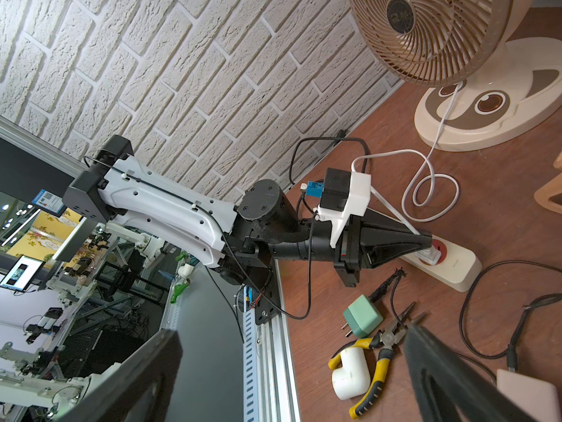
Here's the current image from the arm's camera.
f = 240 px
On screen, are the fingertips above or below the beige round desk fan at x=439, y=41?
In the picture, the fingertips are below the beige round desk fan at x=439, y=41.
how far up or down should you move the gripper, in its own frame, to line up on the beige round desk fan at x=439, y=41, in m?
Move 0.130 meters up.
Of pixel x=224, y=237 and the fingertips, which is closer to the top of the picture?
Pixel x=224, y=237 is nearer the top of the picture than the fingertips.
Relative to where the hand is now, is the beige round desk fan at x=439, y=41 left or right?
Right, as far as I can tell.
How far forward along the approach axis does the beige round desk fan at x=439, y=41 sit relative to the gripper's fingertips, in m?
Looks like 0.301 meters.
